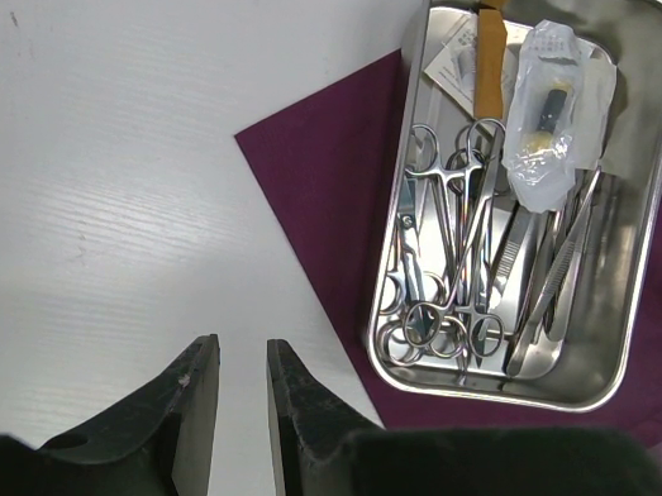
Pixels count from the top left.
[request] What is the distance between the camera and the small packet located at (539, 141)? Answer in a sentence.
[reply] The camera is separated from the small packet located at (539, 141) by 11.8 inches.
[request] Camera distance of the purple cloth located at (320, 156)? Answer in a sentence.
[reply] The depth of the purple cloth located at (320, 156) is 11.8 inches.
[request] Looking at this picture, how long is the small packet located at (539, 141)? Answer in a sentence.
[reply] From one end to the other, the small packet located at (539, 141) is roughly 4.5 inches.
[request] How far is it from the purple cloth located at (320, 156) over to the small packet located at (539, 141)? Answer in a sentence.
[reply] The purple cloth located at (320, 156) and the small packet located at (539, 141) are 5.3 inches apart.
